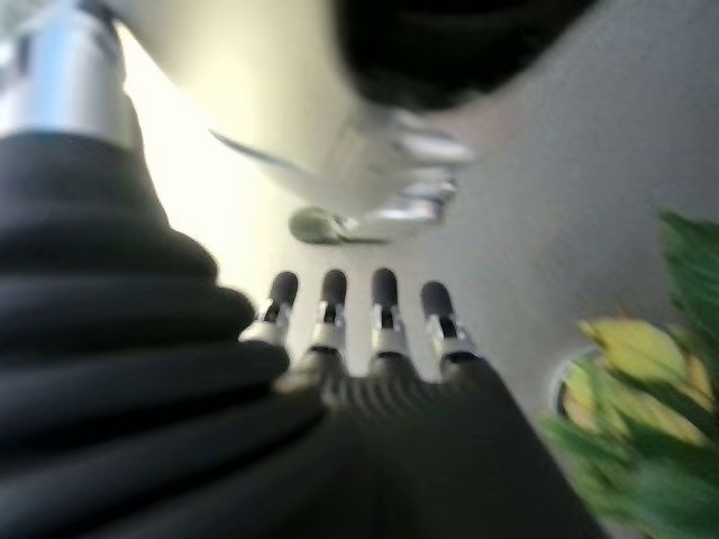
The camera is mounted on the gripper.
Prompt: Say the depth of the spot at (653, 236). (Unit: centimeters)
Response: 58.6

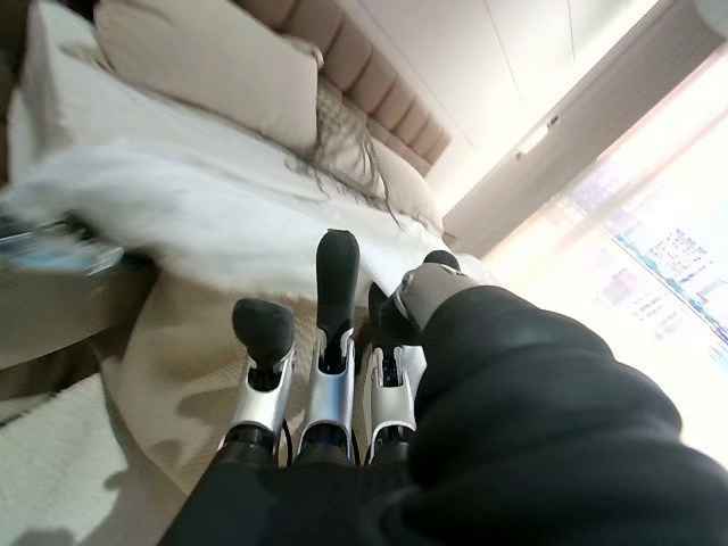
Prompt: Say the depth of the spot at (516, 31). (Unit: centimeters)
Response: 179.3

